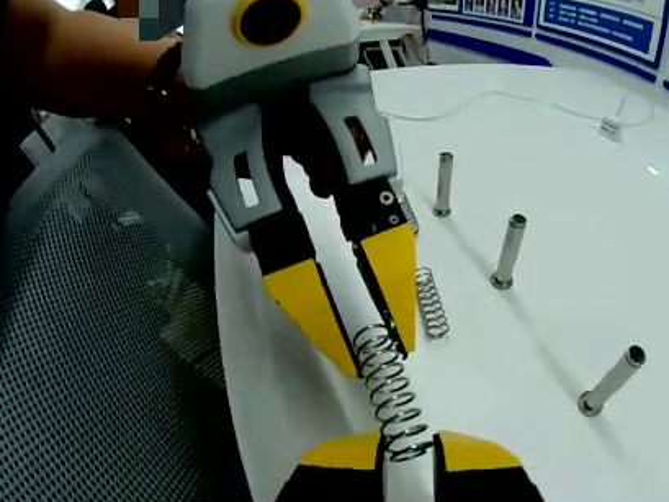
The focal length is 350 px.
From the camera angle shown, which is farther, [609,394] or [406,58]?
[406,58]

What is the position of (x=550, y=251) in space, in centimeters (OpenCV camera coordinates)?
(17.5, -0.2, 24.2)

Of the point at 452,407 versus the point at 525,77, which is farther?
the point at 525,77

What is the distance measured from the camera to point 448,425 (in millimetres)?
159

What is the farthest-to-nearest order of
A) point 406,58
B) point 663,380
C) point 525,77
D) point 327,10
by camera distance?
point 406,58, point 525,77, point 663,380, point 327,10

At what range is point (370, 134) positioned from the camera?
13.8 centimetres

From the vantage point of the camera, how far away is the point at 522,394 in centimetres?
16.2

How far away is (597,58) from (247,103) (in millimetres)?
2668

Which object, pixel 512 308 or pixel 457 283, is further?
pixel 457 283

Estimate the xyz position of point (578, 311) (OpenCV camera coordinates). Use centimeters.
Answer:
(16.8, 4.2, 19.4)

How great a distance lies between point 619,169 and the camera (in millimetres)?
333

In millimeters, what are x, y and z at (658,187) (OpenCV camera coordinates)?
(415, -96, 298)

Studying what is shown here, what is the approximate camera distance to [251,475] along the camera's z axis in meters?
0.15

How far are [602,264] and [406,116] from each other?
0.36m

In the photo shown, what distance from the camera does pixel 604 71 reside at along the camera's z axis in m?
1.61

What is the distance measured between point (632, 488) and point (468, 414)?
0.364ft

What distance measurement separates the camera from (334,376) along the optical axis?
0.20 m

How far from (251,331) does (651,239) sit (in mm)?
372

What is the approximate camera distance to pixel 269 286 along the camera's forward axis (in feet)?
0.41

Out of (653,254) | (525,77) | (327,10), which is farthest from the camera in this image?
(525,77)

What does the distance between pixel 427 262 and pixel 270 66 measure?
181mm

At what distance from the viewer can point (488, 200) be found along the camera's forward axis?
0.30 metres

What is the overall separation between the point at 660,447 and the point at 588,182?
308mm
